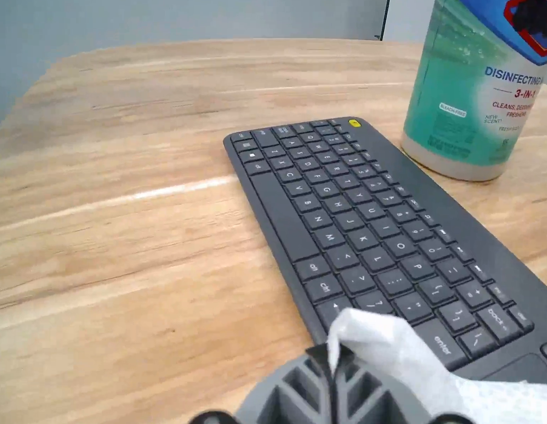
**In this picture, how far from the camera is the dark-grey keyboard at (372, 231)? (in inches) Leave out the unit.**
8.2

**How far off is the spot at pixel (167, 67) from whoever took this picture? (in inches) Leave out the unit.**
20.4

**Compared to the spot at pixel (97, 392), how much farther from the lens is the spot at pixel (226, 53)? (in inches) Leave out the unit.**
17.7

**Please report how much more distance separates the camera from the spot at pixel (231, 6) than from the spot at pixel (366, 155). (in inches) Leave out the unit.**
58.5

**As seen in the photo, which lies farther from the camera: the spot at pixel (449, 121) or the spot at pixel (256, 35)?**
spot at pixel (256, 35)

